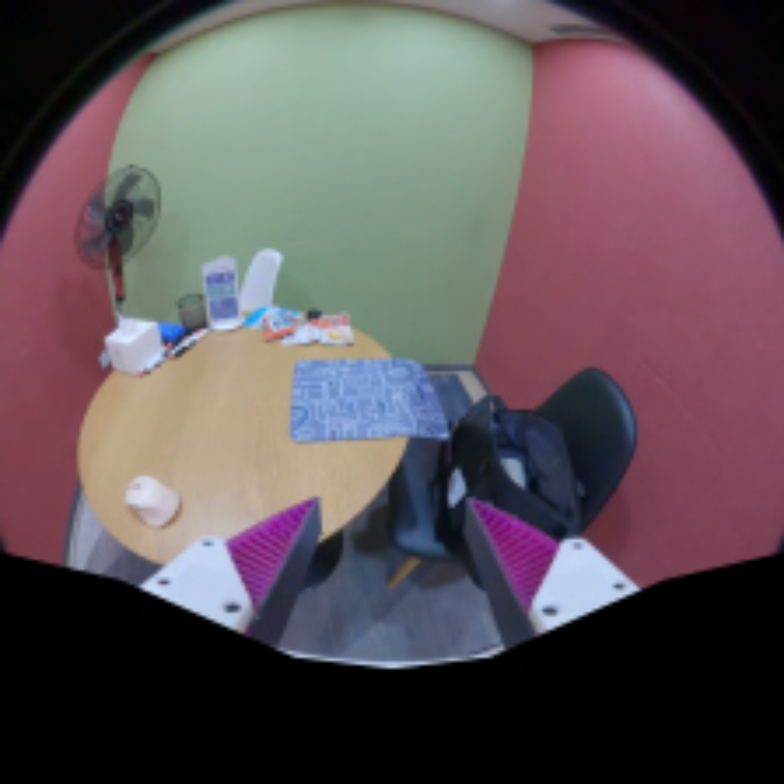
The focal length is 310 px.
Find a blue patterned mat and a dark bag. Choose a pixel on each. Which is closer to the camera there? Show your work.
Blue patterned mat: pixel (372, 400), depth ~ 60.5 cm
Dark bag: pixel (533, 456), depth ~ 72.9 cm
Comparison: 60.5 < 72.9
Closer: blue patterned mat
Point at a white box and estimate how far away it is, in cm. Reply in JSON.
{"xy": [134, 344], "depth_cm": 52.7}
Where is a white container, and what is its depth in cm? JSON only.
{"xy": [222, 288], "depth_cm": 70.4}
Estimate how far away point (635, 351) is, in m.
0.842
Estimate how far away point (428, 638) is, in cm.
79.2
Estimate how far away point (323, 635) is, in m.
0.759
